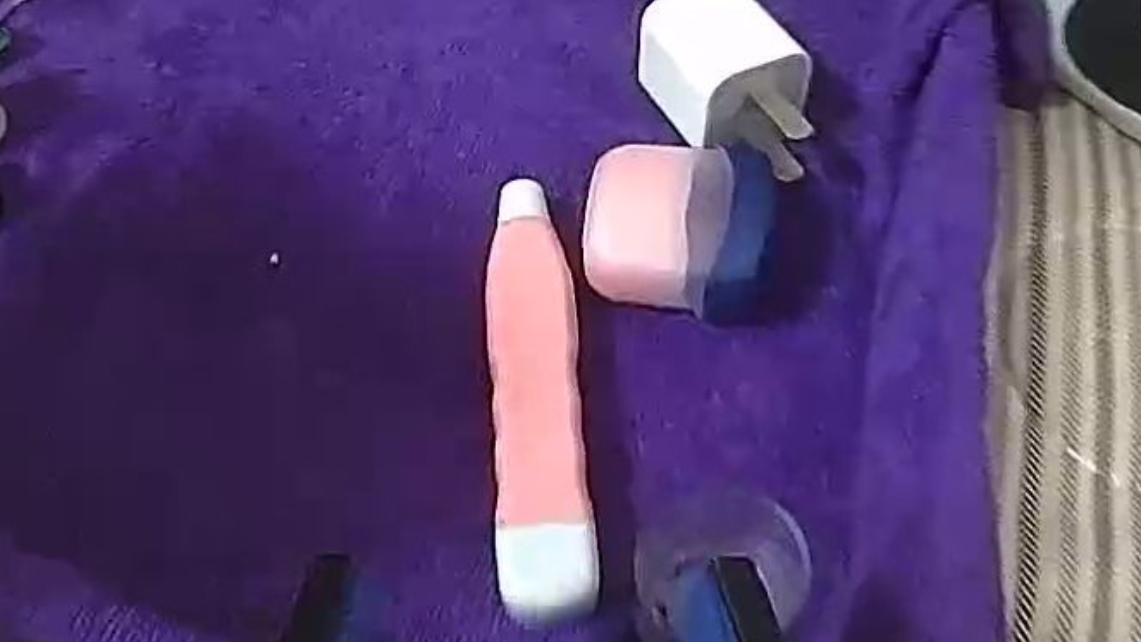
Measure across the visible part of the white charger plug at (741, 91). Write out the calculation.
Real size ~ 4.2 cm
Endpoints: (654, 1), (791, 142)
Size in the image = sqrt((791 - 654)**2 + (142 - 1)**2) = 197 px
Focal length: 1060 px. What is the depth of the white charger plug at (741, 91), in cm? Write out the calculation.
Depth = focal length * real size / size in the image = 1060 * 4.2 / 197 = 22.6 cm
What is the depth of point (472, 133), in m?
0.234
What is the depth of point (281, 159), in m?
0.232
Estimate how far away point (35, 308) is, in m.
0.211
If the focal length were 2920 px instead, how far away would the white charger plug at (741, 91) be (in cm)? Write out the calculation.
Depth = focal length * real size / size in the image = 2920 * 4.2 / 197 = 62.3 cm
